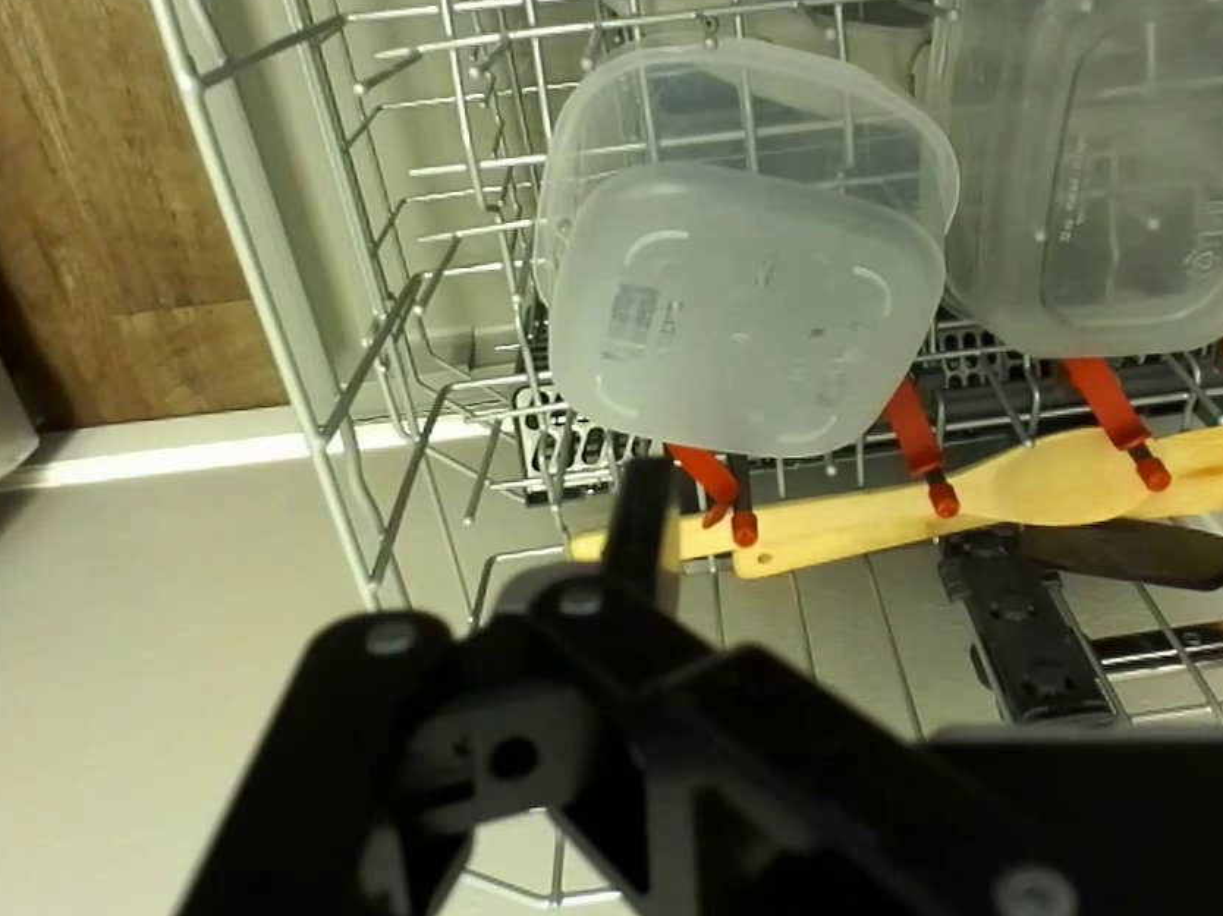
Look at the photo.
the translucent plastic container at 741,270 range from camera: 0.392 metres
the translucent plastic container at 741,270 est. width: 0.163 metres
